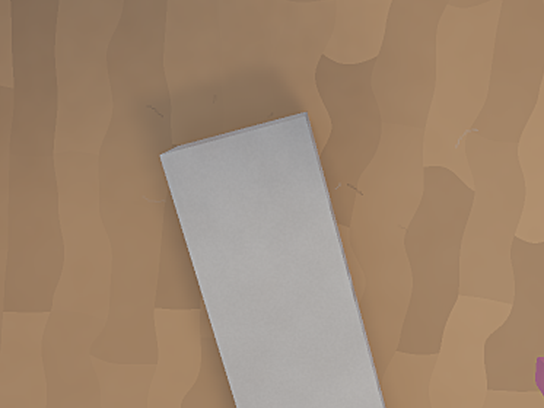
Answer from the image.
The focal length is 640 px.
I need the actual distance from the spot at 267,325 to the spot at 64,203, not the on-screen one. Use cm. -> 7.7
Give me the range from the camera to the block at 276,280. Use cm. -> 18.3
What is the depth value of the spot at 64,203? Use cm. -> 20.7
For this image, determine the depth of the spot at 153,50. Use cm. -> 19.5
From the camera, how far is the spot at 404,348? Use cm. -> 20.8
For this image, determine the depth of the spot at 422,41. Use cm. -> 18.9
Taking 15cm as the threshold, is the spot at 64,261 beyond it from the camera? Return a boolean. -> True
